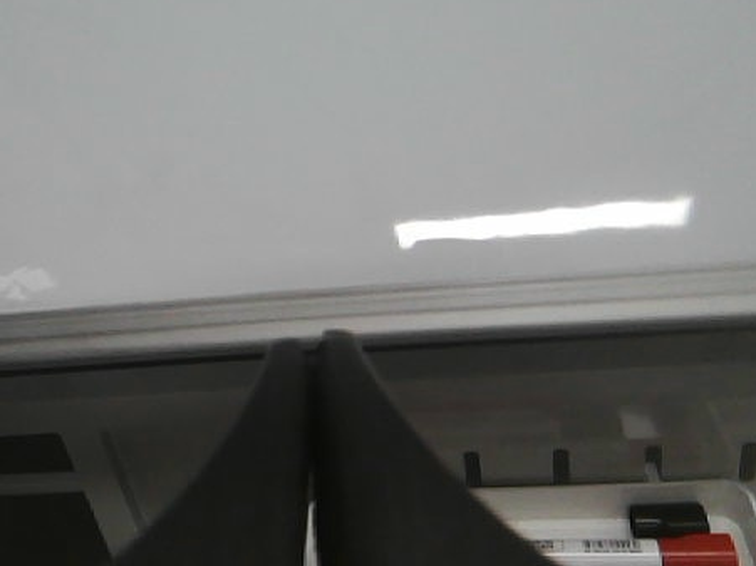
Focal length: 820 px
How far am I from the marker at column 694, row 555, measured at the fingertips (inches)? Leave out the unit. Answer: 12.3
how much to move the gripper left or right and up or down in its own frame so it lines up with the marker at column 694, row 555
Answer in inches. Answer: right: 6.4 / down: 8.0
